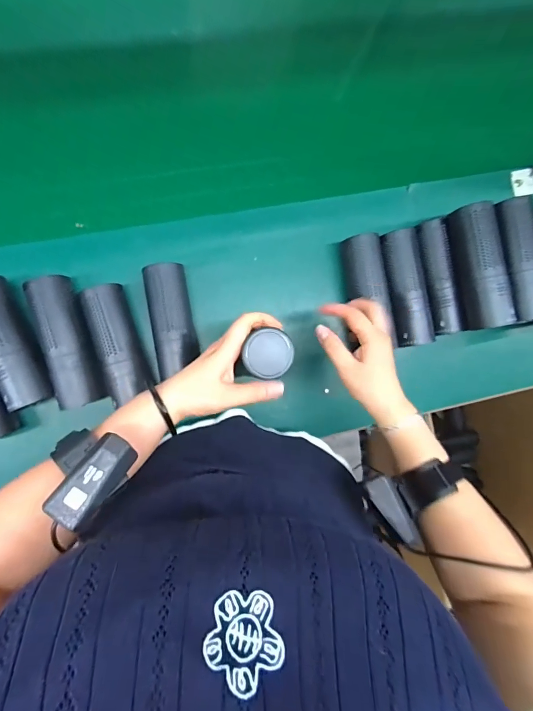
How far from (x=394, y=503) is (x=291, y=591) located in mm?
225

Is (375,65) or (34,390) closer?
(34,390)

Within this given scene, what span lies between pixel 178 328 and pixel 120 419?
0.164 m

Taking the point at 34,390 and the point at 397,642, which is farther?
the point at 34,390

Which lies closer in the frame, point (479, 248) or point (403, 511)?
point (403, 511)

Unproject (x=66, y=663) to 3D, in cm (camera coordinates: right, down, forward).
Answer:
(-7.7, 11.9, 14.3)

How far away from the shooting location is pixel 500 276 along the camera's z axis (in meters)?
0.475

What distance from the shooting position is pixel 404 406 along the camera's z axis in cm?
39.6

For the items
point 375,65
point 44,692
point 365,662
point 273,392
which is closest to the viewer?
point 44,692

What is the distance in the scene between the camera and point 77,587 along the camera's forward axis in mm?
168

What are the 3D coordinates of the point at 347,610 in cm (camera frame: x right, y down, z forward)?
(3.9, 12.2, 17.8)

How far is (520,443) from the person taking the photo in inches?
42.51

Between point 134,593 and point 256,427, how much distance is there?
0.278 m

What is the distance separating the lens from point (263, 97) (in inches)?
24.66

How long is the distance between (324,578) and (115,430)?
22.6cm

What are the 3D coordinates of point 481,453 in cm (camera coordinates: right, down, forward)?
(72.0, 32.7, 124.8)

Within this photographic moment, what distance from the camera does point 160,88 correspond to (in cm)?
60.8

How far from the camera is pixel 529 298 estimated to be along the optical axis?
493 millimetres

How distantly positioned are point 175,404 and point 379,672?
0.827ft

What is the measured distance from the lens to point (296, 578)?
184 millimetres

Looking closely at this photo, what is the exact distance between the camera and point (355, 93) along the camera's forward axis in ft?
1.995

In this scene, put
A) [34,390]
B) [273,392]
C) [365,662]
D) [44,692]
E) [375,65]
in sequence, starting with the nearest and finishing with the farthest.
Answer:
[44,692], [365,662], [273,392], [34,390], [375,65]

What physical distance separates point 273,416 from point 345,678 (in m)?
0.385
